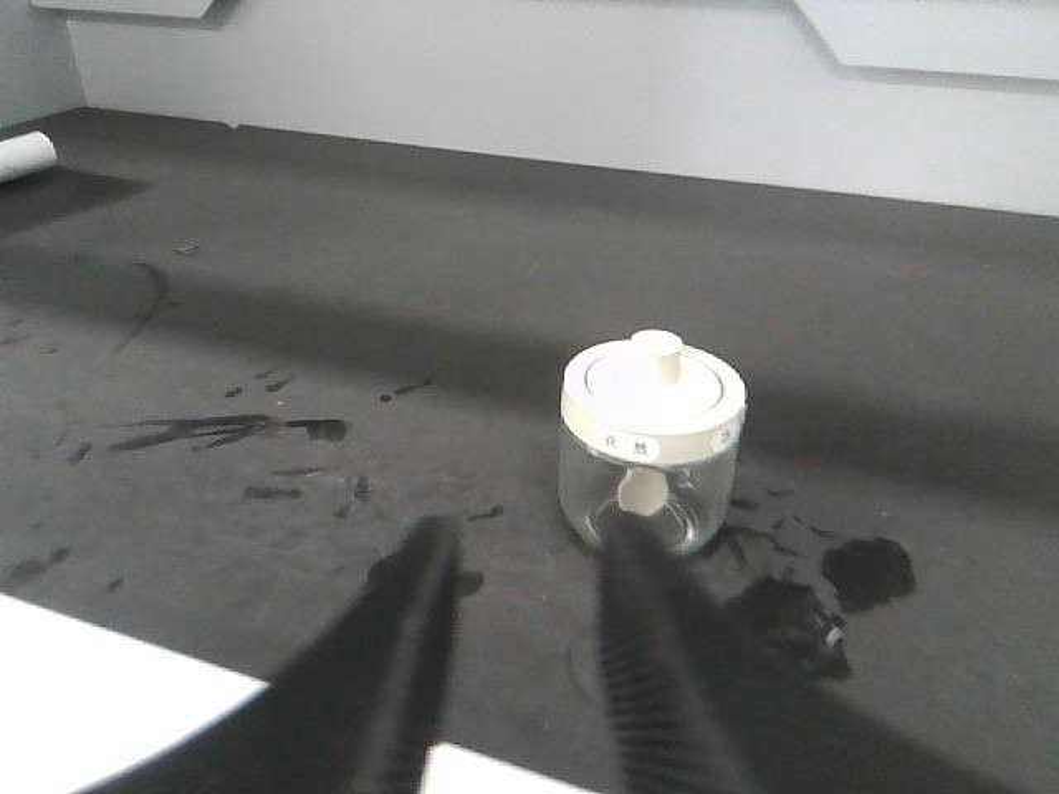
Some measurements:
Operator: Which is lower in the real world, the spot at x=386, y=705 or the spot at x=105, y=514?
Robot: The spot at x=105, y=514
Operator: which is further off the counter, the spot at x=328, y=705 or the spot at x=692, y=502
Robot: The spot at x=328, y=705
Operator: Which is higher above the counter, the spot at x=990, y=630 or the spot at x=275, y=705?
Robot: The spot at x=275, y=705
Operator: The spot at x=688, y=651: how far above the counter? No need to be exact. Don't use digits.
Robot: Twenty-one centimetres
